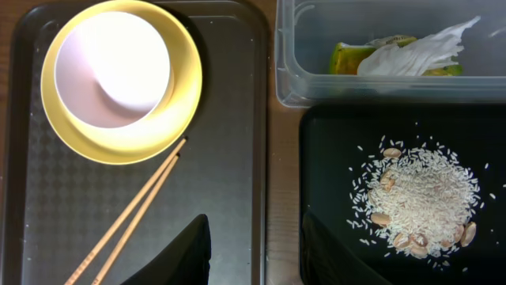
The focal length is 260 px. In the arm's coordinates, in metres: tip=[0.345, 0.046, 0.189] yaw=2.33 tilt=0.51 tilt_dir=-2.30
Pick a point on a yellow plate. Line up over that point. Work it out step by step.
Yellow plate: at (122, 146)
Going straight down, the gripper lands at: (259, 186)
Error right in the picture ≈ -0.161 m
Error up in the picture ≈ 0.045 m
Picture right, in the arm's axes = (cos(yaw), sin(yaw)) = (cos(2.33), sin(2.33)) = (-0.688, 0.725)
Picture up, in the arm's axes = (-sin(yaw), cos(yaw)) = (-0.725, -0.688)
Move = error right × picture right + error up × picture up = -0.161 × (-0.688, 0.725) + 0.045 × (-0.725, -0.688) = (0.078, -0.148) m
New position = tip + move = (0.345, 0.046) + (0.078, -0.148) = (0.423, -0.102) m
Length of the move = √(0.078² + (-0.148)²) = 0.167 m
Lined up before the move (within 0.02 m)? 0.167 ≥ 0.02, so no
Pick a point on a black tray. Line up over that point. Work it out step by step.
Black tray: at (69, 193)
Going straight down, the gripper lands at: (259, 186)
Error right in the picture ≈ -0.227 m
Error up in the picture ≈ -0.011 m
Picture right, in the arm's axes = (cos(yaw), sin(yaw)) = (cos(2.33), sin(2.33)) = (-0.688, 0.725)
Picture up, in the arm's axes = (-sin(yaw), cos(yaw)) = (-0.725, -0.688)
Move = error right × picture right + error up × picture up = -0.227 × (-0.688, 0.725) + (-0.011) × (-0.725, -0.688) = (0.164, -0.157) m
New position = tip + move = (0.345, 0.046) + (0.164, -0.157) = (0.509, -0.111) m
Length of the move = √(0.164² + (-0.157)²) = 0.227 m
Lined up before the move (within 0.02 m)? 0.227 ≥ 0.02, so no
